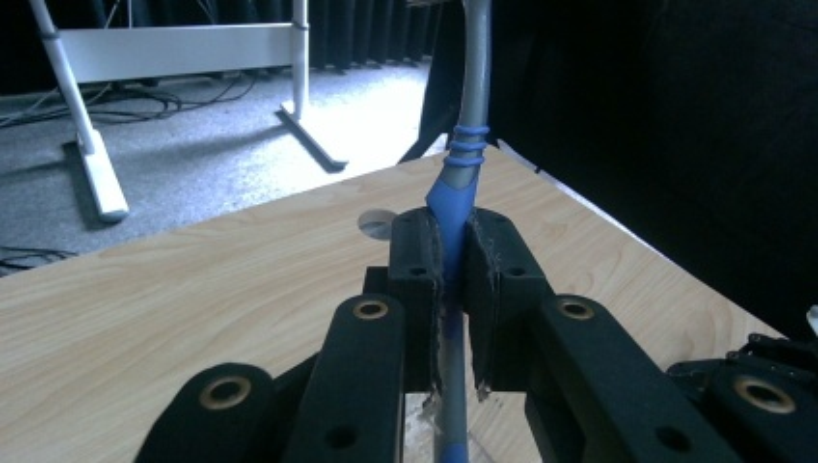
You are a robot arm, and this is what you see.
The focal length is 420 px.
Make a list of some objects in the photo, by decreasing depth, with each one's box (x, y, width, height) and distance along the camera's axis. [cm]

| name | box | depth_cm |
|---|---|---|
| white metal table frame | [29, 0, 280, 222] | 121.1 |
| black curtain | [421, 0, 397, 340] | 109.3 |
| black cable | [0, 245, 77, 31] | 102.9 |

